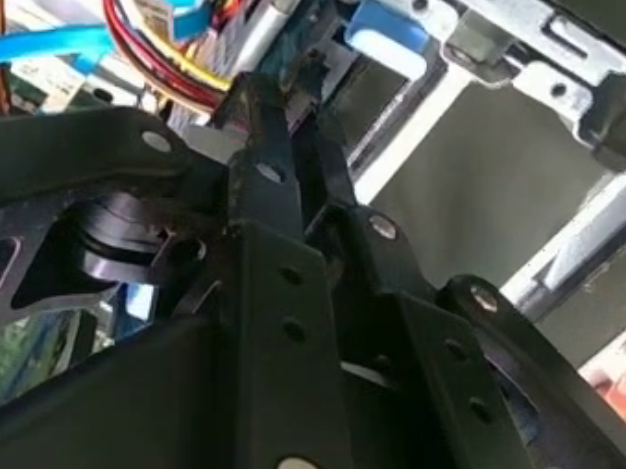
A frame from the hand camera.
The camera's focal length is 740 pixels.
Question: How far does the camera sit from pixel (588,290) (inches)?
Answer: approx. 6.7 inches

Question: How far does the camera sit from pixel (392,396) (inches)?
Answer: approx. 3.7 inches

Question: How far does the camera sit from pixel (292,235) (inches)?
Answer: approx. 4.3 inches

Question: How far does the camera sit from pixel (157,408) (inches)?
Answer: approx. 2.8 inches

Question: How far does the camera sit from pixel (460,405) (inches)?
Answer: approx. 3.4 inches

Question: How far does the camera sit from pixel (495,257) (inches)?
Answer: approx. 8.8 inches

